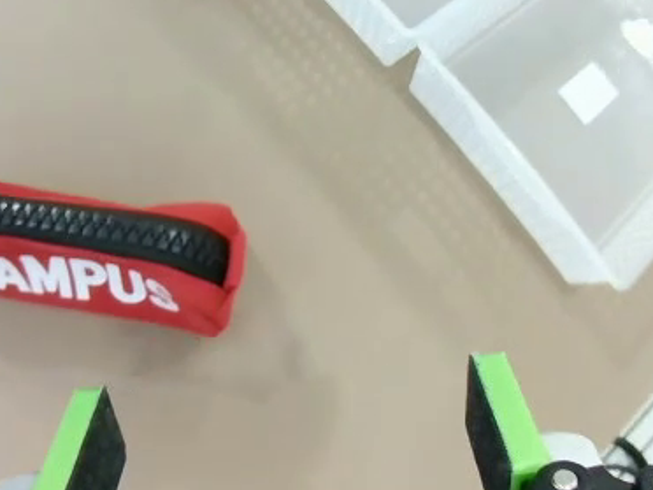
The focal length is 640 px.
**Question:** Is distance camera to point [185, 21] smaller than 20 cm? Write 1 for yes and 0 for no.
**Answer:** 0

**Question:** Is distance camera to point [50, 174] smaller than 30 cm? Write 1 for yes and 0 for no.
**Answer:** 0

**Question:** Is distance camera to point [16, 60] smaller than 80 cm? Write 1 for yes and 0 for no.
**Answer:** 1

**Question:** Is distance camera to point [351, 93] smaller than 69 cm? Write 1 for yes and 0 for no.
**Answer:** 1

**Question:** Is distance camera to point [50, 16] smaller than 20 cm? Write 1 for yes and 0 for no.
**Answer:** 0

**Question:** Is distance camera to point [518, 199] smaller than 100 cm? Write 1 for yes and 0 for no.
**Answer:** 1

